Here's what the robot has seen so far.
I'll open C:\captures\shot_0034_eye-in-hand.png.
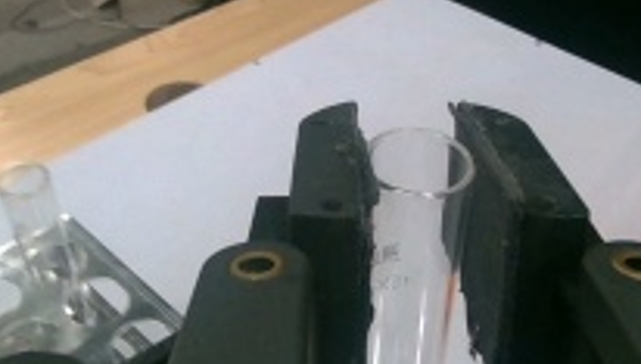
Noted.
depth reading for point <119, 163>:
15 inches
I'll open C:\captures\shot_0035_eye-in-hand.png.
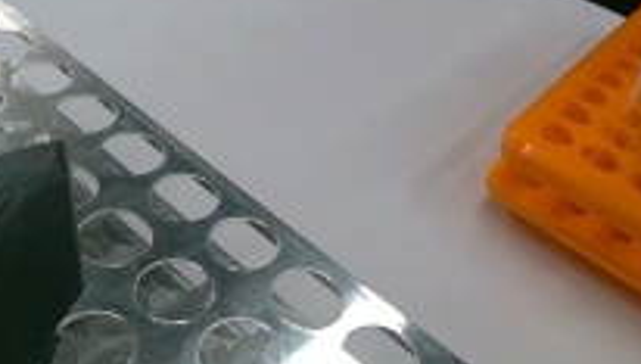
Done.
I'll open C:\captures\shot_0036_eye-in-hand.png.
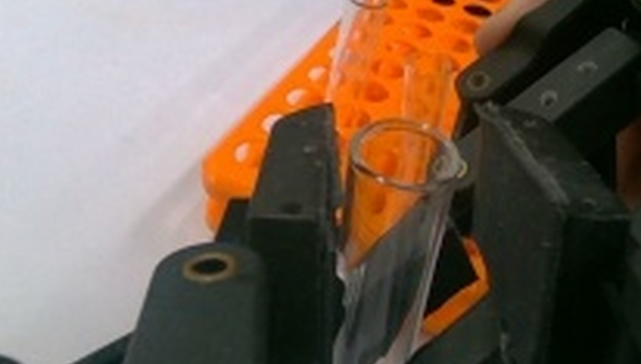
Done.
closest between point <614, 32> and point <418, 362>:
point <418, 362>
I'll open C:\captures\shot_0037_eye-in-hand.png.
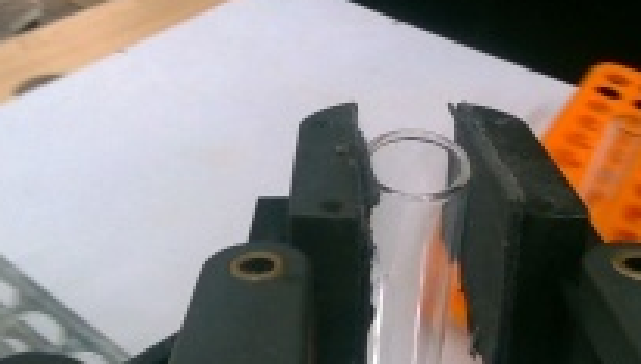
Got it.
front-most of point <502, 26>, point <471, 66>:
point <471, 66>
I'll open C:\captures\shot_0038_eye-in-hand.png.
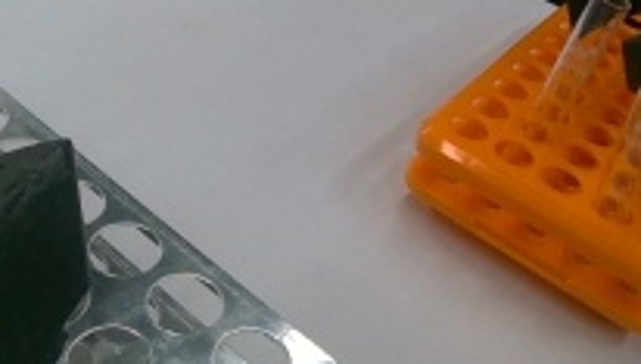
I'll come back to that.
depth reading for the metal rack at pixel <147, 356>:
6 inches
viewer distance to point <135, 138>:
13 inches
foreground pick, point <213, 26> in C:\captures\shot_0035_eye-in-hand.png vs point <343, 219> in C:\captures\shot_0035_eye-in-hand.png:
point <343, 219> in C:\captures\shot_0035_eye-in-hand.png
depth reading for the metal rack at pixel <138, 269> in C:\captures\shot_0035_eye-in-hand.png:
7 inches
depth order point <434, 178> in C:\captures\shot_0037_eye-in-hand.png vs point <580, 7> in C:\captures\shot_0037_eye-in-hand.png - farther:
point <580, 7> in C:\captures\shot_0037_eye-in-hand.png
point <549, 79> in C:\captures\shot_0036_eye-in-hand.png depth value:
5 inches
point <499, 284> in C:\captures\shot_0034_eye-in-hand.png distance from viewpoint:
3 inches
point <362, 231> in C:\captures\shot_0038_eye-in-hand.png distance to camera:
12 inches
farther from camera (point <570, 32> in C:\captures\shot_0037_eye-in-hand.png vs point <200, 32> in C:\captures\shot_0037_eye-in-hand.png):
point <570, 32> in C:\captures\shot_0037_eye-in-hand.png
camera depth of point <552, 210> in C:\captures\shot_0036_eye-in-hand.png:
3 inches
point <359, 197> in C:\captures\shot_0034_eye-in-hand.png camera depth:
3 inches
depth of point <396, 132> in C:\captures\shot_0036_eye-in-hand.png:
4 inches
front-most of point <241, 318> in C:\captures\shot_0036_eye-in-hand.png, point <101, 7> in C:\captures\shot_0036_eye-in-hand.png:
point <241, 318> in C:\captures\shot_0036_eye-in-hand.png
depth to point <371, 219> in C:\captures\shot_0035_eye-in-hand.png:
12 inches
